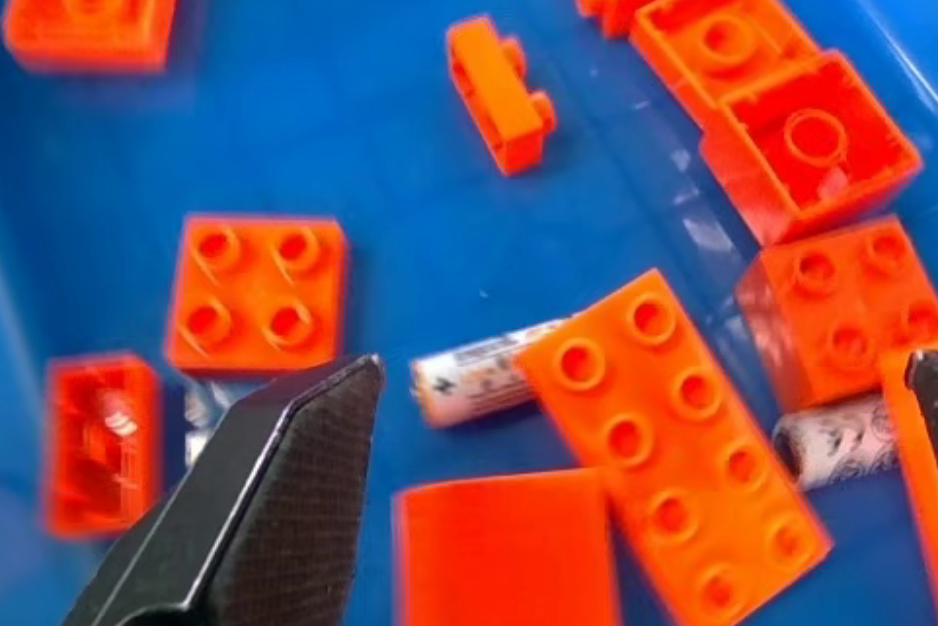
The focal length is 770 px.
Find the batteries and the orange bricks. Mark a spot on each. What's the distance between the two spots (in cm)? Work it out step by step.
Batteries: at (484, 373), depth ≈ 13.8 cm
Orange bricks: at (669, 426), depth ≈ 13.3 cm
Gap in the image plane ≈ 3.3 cm
Depth gap = 13.8 - 13.3 = 0.5 cm
Straight-line distance = sqrt(gap in the image plane^2 + depth gap^2) = sqrt(3.3^2 + 0.5^2) = 3.3 cm
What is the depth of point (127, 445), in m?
0.128
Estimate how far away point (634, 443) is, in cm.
13.2
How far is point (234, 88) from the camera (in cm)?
16.7
